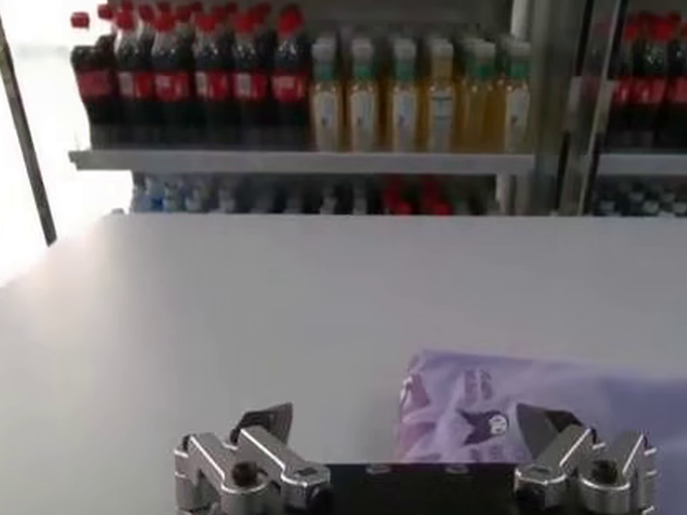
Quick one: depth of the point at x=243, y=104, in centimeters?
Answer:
104.0 centimeters
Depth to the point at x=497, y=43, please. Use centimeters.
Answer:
105.5 centimeters
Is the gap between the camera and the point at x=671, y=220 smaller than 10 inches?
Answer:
no
